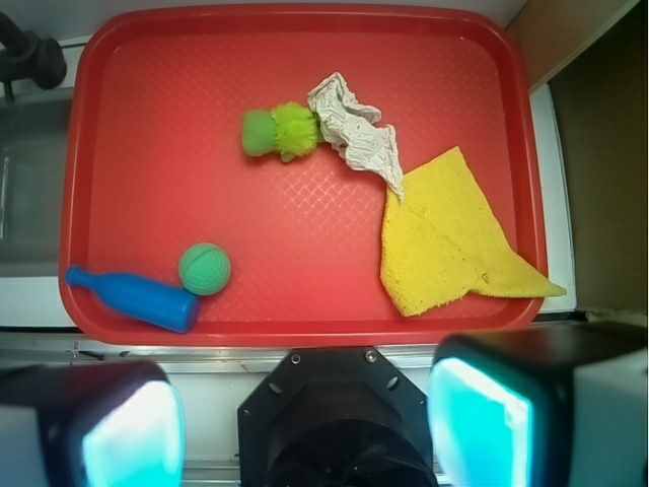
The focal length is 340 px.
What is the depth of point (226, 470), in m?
0.272
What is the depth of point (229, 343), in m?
0.267
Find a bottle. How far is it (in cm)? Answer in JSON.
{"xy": [135, 296], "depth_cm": 24.8}
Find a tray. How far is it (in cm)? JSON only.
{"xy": [304, 331], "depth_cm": 27.3}
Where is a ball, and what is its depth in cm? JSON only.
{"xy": [206, 270], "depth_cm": 24.9}
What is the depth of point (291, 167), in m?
0.293
